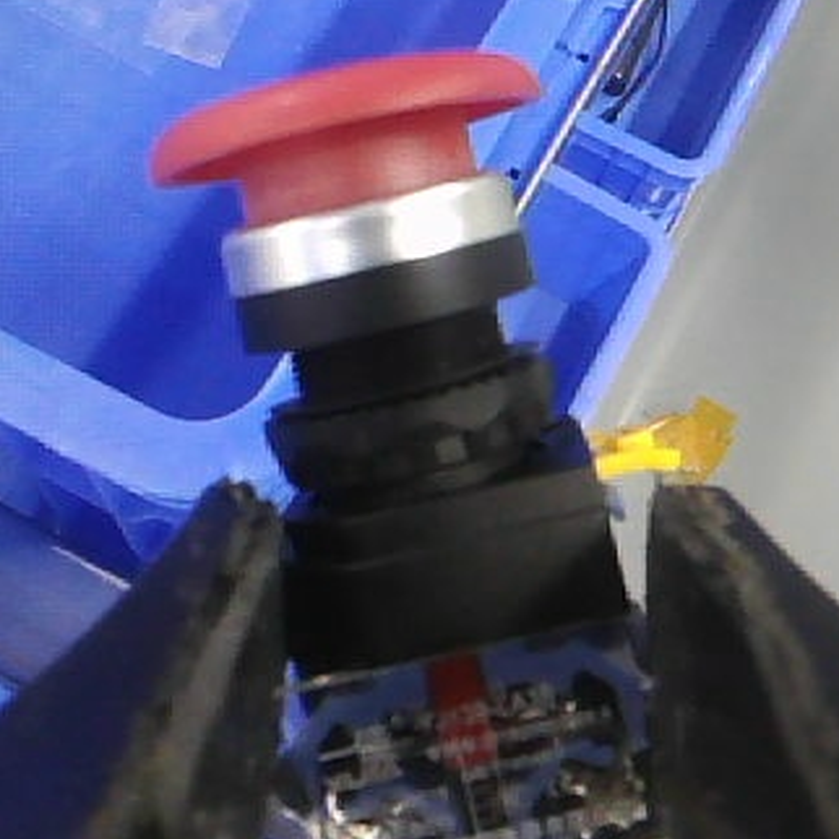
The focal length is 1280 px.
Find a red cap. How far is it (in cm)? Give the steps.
Position in the image: (371, 131)
Edges: (156, 178), (537, 93)
Size in pixels = sqrt((537 - 156)**2 + (178 - 93)**2) = 390 px
Actual size ~ 3.7 cm
Depth = focal length * actual size / size in pixels = 1280 * 3.7 / 390 = 12.1 cm
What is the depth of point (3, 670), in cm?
24.4
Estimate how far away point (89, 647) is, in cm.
8.4
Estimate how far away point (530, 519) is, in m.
0.11
